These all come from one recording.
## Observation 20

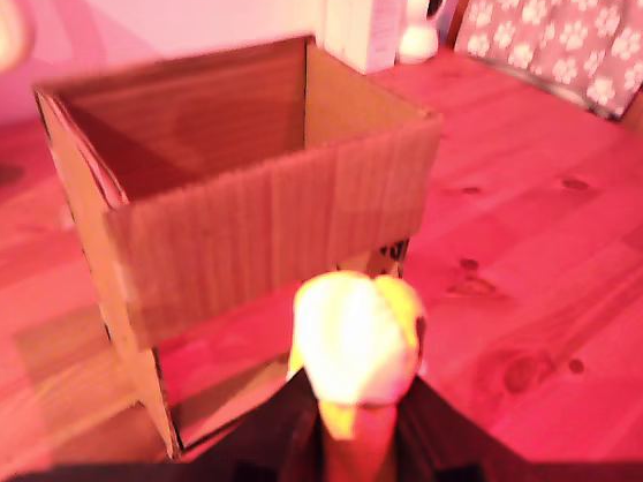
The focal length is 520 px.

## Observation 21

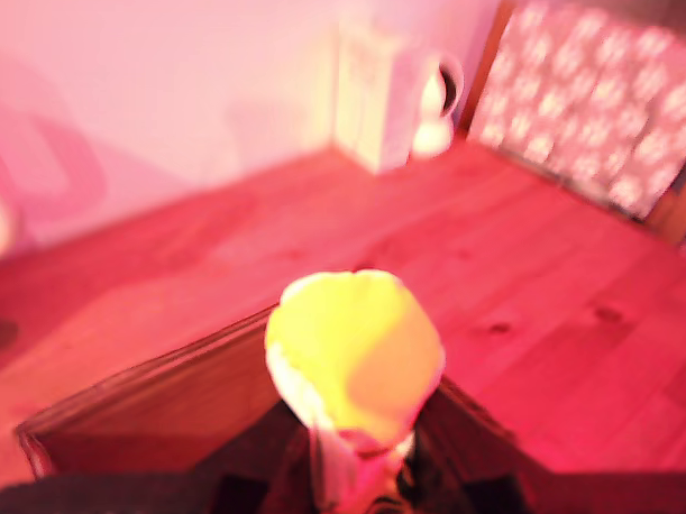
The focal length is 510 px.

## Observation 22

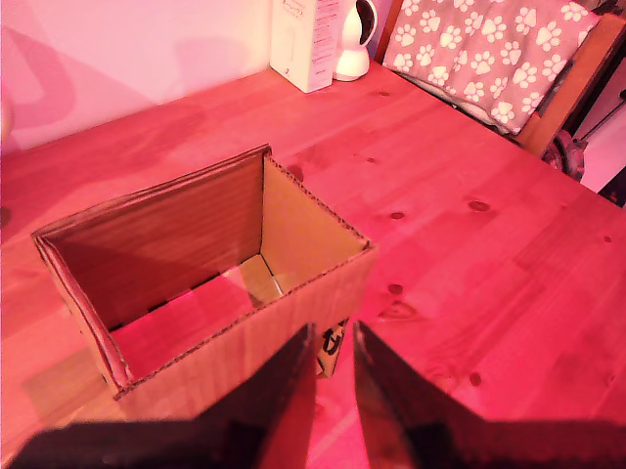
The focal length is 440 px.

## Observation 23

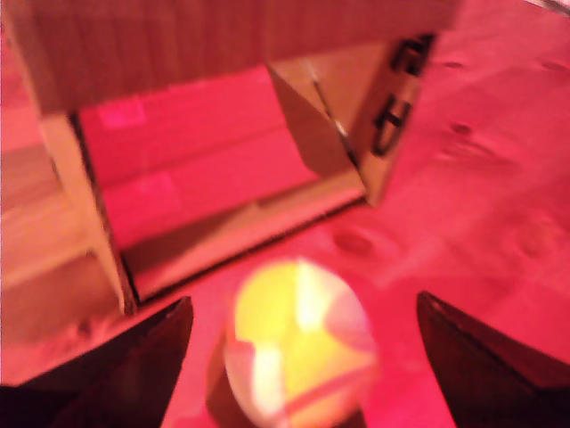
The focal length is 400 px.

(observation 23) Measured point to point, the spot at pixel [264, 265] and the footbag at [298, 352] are 8.2 cm apart.
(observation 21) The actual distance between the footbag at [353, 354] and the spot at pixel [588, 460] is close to 35.6 cm.
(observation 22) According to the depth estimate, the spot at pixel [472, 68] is 67.4 cm from the camera.
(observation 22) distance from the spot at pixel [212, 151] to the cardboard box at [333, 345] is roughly 32.0 cm
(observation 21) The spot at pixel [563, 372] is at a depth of 42.8 cm.
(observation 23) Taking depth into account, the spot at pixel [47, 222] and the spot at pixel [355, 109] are 17.3 cm apart.
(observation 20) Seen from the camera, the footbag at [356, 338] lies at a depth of 8.7 cm.
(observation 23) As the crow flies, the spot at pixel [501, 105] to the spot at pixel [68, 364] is 35.6 cm.
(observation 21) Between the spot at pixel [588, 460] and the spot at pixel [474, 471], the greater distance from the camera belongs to the spot at pixel [588, 460].
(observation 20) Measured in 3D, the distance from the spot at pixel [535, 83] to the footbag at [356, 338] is 71.4 cm.
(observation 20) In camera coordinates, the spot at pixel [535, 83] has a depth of 70.2 cm.
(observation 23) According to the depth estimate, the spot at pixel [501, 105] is 33.4 cm from the camera.
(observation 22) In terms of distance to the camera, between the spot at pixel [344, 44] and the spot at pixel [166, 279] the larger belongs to the spot at pixel [344, 44].
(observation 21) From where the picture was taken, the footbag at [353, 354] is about 9.2 cm away.
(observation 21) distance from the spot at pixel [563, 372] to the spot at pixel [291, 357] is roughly 39.6 cm
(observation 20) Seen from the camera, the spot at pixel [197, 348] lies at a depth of 30.3 cm.
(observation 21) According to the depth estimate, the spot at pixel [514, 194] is 62.1 cm from the camera.
